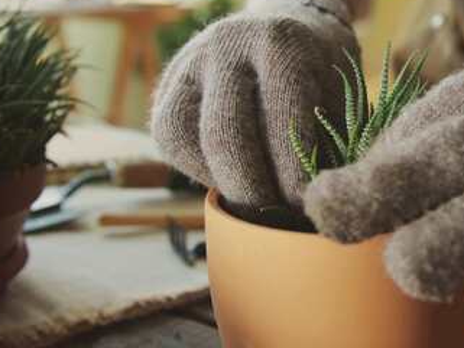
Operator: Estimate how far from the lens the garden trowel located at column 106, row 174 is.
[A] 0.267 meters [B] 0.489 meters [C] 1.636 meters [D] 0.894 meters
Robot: [C]
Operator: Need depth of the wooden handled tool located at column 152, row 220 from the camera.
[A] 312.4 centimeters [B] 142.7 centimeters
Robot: [B]
